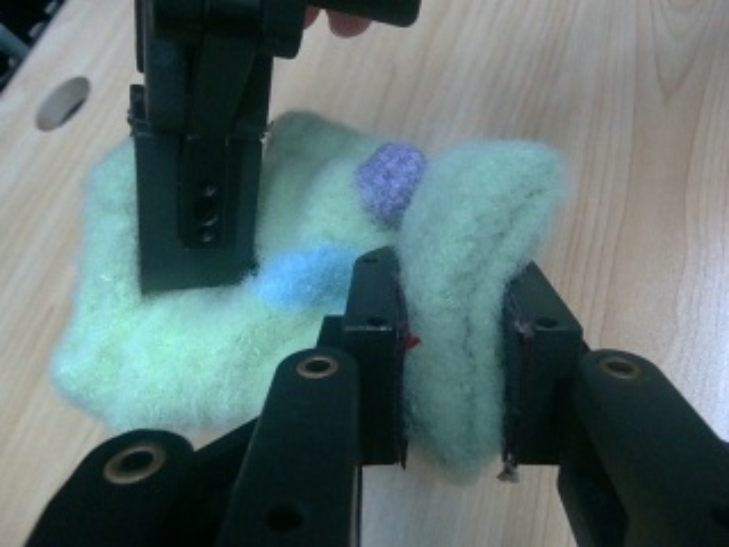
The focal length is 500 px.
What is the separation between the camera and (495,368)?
8.3 cm

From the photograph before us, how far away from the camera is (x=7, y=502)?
0.766ft

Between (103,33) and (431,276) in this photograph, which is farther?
(103,33)

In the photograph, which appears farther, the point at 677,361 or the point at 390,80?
the point at 390,80

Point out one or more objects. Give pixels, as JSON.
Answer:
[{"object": "sock", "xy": [194, 317]}]

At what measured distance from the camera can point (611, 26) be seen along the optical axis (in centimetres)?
21.4

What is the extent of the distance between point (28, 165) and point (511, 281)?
0.378 m

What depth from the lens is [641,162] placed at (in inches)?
7.19

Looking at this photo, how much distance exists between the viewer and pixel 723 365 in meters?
0.146

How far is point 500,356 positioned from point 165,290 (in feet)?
0.248

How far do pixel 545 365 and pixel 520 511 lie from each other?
102mm

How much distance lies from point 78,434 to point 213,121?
7.27 inches

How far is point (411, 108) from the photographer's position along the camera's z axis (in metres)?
0.239

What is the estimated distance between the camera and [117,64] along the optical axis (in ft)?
1.198

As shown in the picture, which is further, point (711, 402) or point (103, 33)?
point (103, 33)

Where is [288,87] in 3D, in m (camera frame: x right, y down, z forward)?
(-0.042, -0.105, 0.281)

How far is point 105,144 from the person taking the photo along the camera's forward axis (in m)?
0.328

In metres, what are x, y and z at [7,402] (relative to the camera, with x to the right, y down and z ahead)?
(-0.181, 0.066, 0.261)
